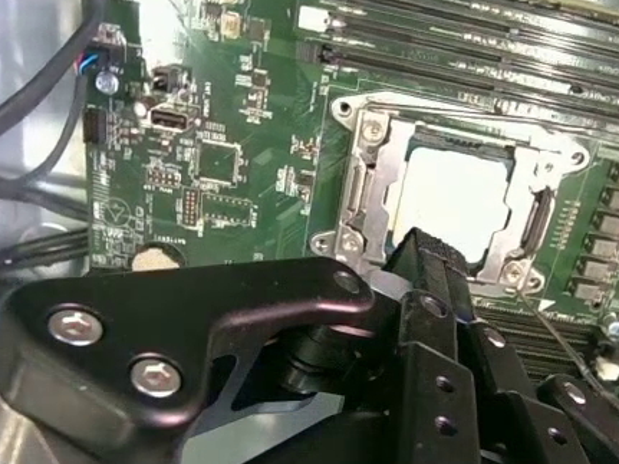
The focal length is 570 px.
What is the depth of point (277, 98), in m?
0.217
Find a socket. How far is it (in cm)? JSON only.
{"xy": [364, 171], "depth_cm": 22.4}
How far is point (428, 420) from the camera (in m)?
0.084
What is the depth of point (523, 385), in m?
0.115
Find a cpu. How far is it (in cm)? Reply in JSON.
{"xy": [461, 197], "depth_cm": 22.7}
